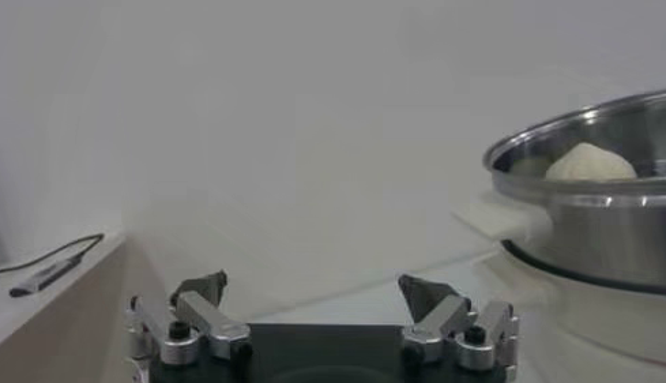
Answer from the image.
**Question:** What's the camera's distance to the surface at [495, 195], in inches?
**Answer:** Looking through the camera, the surface at [495, 195] is about 15.2 inches away.

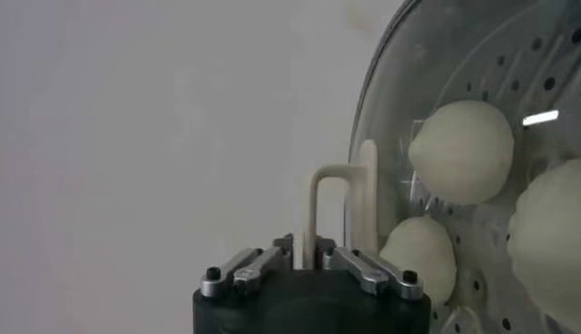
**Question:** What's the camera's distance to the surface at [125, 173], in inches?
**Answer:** Looking through the camera, the surface at [125, 173] is about 20.0 inches away.

